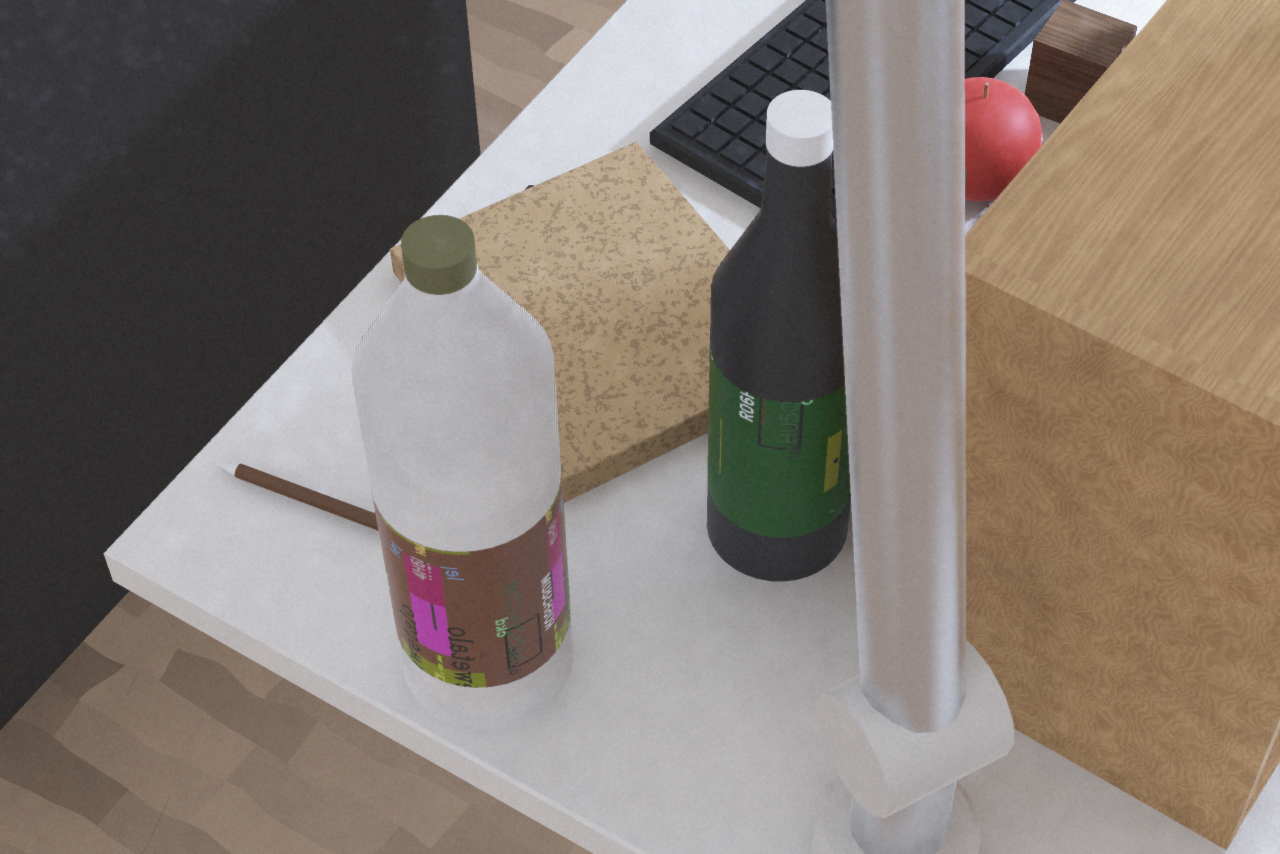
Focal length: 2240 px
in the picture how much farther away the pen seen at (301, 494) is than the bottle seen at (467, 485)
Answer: 243 millimetres.
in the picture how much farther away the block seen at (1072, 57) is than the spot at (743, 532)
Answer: 192 millimetres.
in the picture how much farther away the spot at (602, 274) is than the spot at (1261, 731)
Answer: 290 millimetres.
